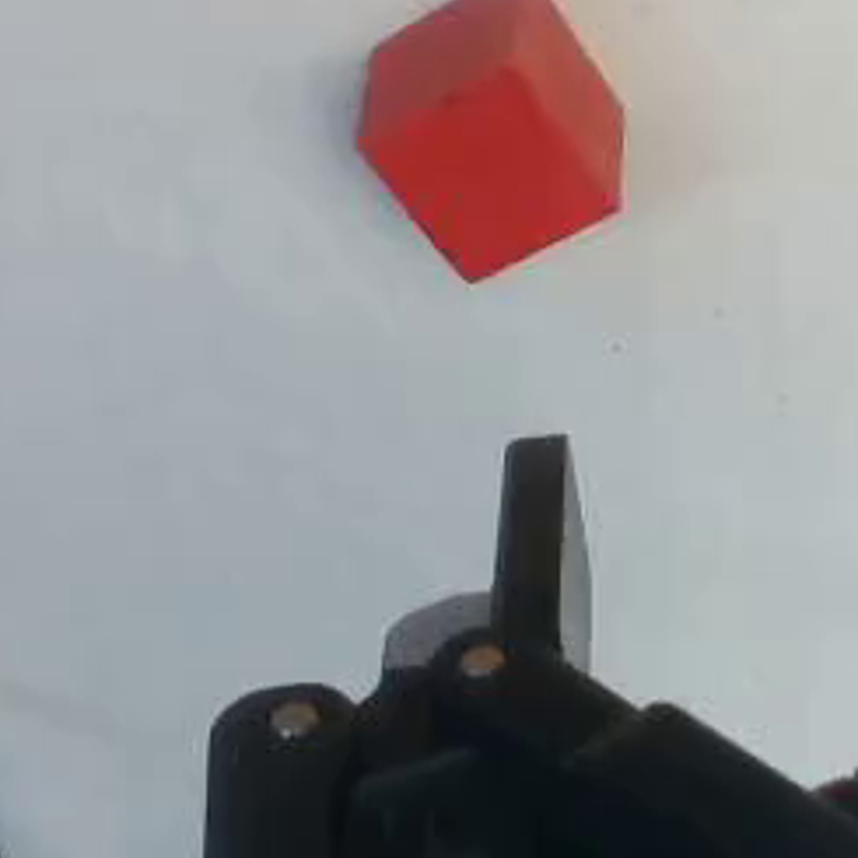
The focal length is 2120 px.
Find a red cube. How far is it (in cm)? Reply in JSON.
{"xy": [488, 120], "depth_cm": 53.0}
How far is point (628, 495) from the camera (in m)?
0.682
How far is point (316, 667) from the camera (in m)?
0.740
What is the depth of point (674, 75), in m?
0.576
